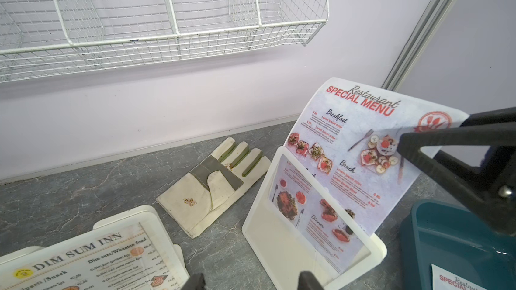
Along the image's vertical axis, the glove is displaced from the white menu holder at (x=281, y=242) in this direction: up.
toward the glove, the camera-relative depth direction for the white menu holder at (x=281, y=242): farther
